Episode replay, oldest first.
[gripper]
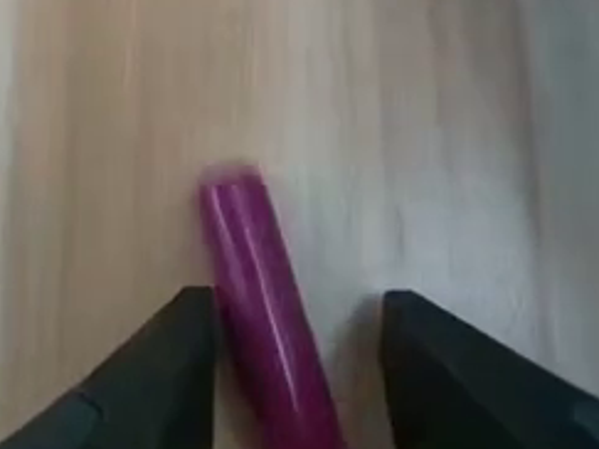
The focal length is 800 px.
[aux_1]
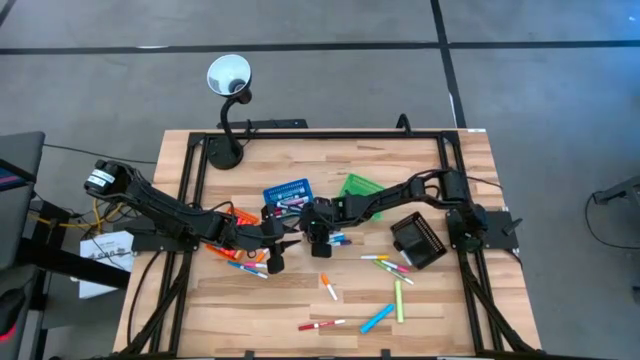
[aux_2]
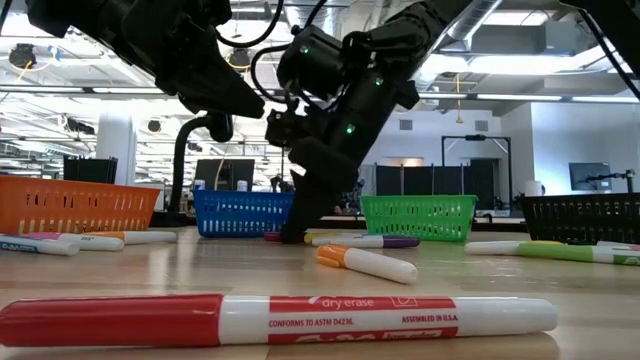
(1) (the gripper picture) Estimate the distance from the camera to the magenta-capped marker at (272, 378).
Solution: 106 mm
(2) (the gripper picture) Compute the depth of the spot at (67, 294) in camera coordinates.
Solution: 111 mm
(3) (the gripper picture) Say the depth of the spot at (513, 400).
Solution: 75 mm
